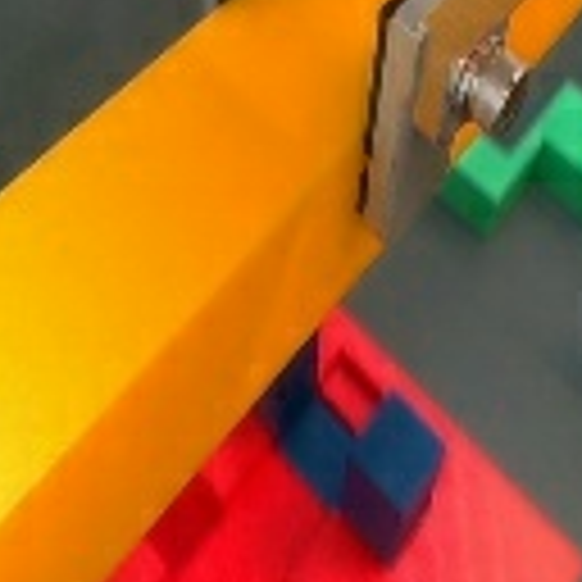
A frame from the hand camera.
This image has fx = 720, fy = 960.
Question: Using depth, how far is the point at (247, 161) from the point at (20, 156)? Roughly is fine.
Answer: 343 mm.

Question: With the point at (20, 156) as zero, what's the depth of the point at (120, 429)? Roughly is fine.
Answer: -319 mm.

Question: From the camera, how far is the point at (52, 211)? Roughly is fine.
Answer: 126 mm.

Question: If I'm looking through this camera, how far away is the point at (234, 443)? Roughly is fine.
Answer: 345 mm.

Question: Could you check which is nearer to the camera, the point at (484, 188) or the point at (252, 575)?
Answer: The point at (252, 575).

